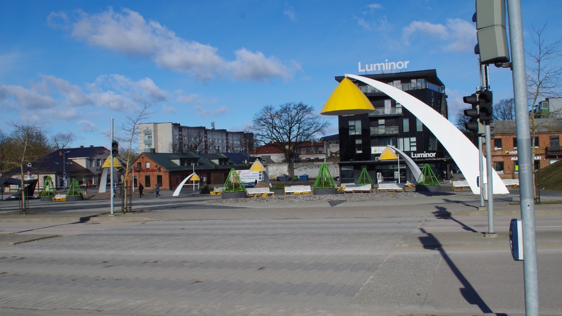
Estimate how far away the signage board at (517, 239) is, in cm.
488.0
